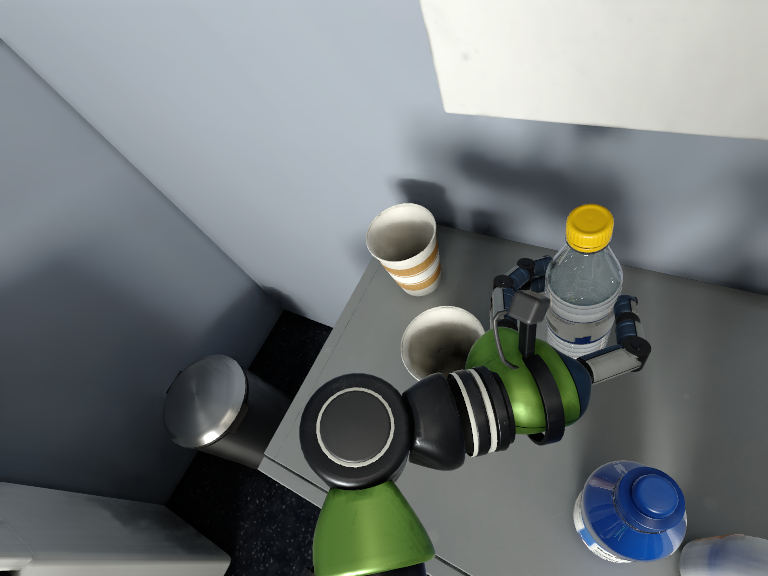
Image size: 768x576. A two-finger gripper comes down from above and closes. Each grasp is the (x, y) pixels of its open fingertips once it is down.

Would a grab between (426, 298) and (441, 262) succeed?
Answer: No

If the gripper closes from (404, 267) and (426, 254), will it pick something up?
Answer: No

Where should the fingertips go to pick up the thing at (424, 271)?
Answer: [[382, 278], [448, 250]]

